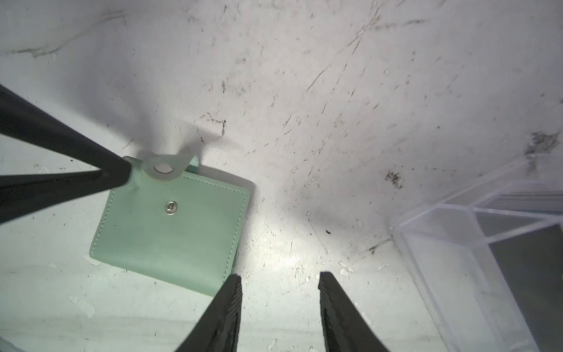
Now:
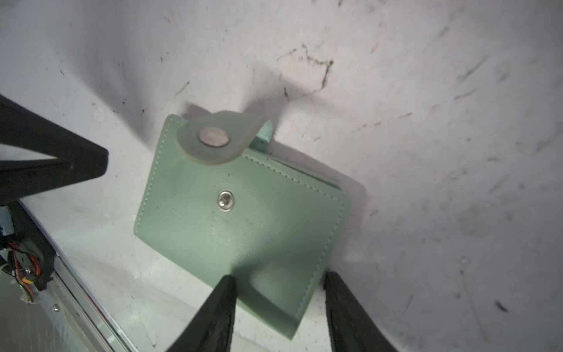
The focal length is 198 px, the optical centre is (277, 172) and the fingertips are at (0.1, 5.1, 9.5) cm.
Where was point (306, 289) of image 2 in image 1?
[230, 253]
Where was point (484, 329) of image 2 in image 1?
[325, 248]
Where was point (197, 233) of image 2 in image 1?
[148, 235]
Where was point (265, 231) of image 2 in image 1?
[199, 222]
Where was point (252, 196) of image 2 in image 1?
[189, 201]
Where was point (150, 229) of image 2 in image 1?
[106, 245]
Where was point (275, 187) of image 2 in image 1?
[204, 192]
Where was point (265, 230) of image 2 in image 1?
[199, 221]
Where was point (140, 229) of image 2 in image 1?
[95, 251]
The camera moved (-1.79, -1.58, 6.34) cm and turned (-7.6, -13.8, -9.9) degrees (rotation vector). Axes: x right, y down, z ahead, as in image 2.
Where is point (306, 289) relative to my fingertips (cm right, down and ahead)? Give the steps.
Same point in image 1: (230, 253)
Lens distortion: small
With the camera's turn undone = (230, 253) rotated by (7.6, 13.8, 9.9) degrees = (269, 217)
Shift in y = 217 - 289 = -72 px
Pixels from centre = 217 - 172 = 45 px
Depth = (focal length · move down - pixels from centre · move ahead) / shift = (198 · (-1.58) - 45 · 6.34) / (-72) = (-312.84 - 285.3) / (-72) = -598.14 / (-72) = 8.3 cm
Right of the camera ≈ 1.2 cm
Down from the camera ≈ 4.6 cm
Offset = (right, down, depth) - fingertips = (1.2, 4.6, 8.3) - (0.1, 5.1, 9.5) = (1.1, -0.5, -1.2) cm
Between the fingers? yes
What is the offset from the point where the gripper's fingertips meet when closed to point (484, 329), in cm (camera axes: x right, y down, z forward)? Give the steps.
Same point in image 1: (325, 248)
Lens distortion: small
With the camera's turn undone = (325, 248) rotated by (7.6, 13.8, 9.9) degrees = (363, 236)
Shift in x = 363 - 484 = -121 px
Pixels from centre = 363 - 277 = 86 px
Depth = (focal length · move right - pixels from centre · move ahead) / shift = (198 · (-1.79) - 86 · 6.34) / (-121) = (-354.42 - 545.24) / (-121) = -899.66 / (-121) = 7.4 cm
Right of the camera ≈ 7.8 cm
Down from the camera ≈ 5.5 cm
Offset = (right, down, depth) - fingertips = (7.8, 5.5, 7.4) - (0.1, 5.1, 9.5) = (7.7, 0.4, -2.1) cm
Between the fingers? no
